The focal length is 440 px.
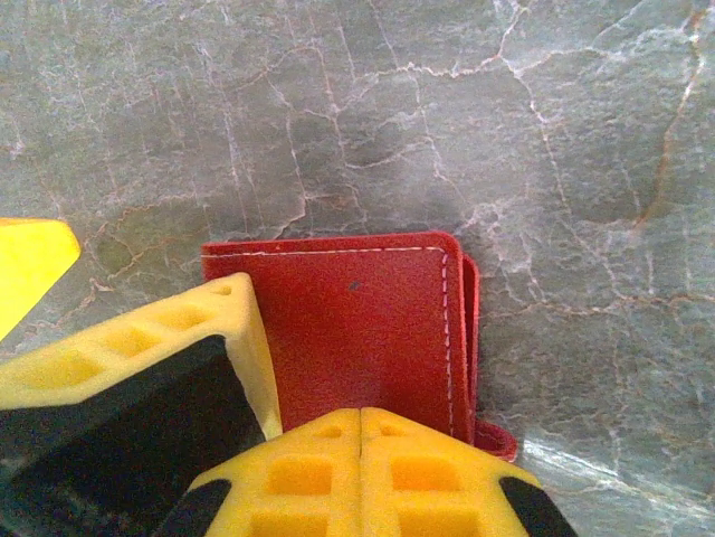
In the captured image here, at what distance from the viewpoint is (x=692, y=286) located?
0.264 ft

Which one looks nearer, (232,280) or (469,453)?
(469,453)

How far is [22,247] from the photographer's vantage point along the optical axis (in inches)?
5.75

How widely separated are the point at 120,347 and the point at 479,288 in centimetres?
7.4

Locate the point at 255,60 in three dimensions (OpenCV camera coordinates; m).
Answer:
(-0.029, -0.055, 0.116)

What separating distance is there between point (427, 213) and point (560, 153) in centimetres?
3.0

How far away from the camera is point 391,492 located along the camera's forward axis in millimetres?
60

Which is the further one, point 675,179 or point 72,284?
point 72,284

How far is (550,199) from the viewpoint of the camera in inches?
3.51

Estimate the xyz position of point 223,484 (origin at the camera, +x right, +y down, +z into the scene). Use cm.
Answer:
(-2.0, 3.2, 6.3)

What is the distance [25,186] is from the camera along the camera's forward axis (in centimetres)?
17.9

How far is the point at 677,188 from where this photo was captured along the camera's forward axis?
79 mm

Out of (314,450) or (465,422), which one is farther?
(465,422)

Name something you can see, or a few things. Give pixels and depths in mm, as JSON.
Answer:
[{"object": "pale glossy strip", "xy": [592, 469], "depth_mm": 94}, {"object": "card holder", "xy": [358, 324], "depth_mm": 108}, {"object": "grey marble table", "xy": [447, 111], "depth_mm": 96}]

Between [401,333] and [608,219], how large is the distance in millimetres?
50

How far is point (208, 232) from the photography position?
13.5 centimetres

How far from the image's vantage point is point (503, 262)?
9.6 cm

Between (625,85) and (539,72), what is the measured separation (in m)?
0.02
